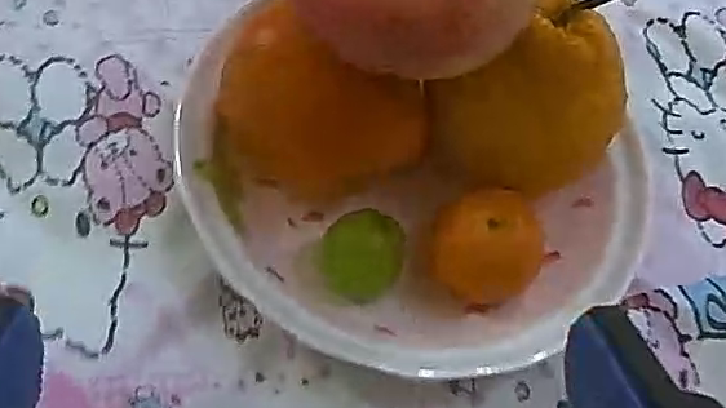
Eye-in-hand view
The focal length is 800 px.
**Let me know whether the green fruit at pixel column 363, row 249 exceeds 1.7 centimetres in width.**
Yes

**What depth does the camera see the green fruit at pixel column 363, row 249 at (cm)?**
Approximately 28.4 centimetres

**Tell me the distance from the viewpoint to the plate at pixel column 414, row 331. Use cm.**
Approximately 28.6 centimetres

